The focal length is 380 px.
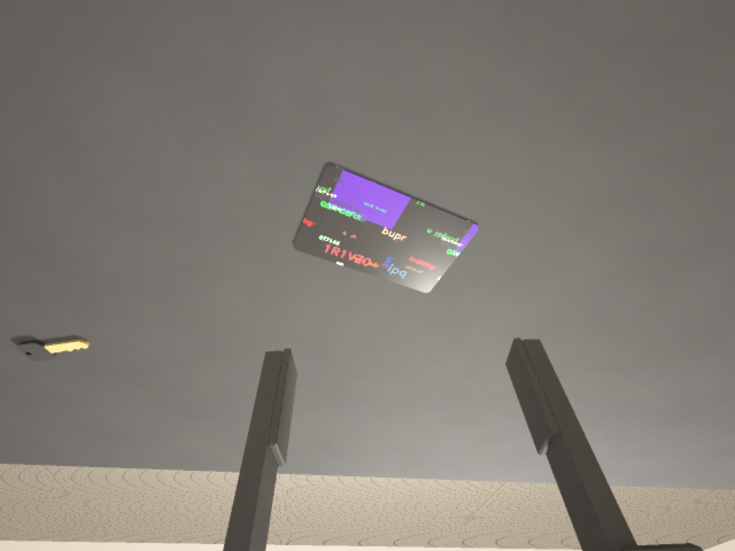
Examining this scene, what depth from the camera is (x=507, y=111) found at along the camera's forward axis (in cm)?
16.2

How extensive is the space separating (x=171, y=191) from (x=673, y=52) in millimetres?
221

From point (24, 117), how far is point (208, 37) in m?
0.089

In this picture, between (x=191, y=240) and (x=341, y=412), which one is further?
(x=341, y=412)

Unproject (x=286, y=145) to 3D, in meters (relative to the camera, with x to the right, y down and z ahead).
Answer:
(-0.036, -0.058, 0.169)

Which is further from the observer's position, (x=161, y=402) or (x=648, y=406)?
(x=648, y=406)

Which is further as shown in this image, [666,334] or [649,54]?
[666,334]

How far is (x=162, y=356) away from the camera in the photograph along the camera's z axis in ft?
0.883

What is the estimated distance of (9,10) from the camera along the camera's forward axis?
0.135 metres

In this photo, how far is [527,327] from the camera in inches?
10.10

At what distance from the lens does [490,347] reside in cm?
27.0

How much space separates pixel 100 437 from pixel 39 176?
0.902 feet

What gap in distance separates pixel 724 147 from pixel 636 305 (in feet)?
0.346

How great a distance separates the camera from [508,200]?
0.190 meters

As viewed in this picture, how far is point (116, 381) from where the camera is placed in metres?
0.289

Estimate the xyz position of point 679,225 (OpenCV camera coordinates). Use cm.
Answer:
(16.6, -2.7, 20.3)

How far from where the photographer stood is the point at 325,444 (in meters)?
0.366
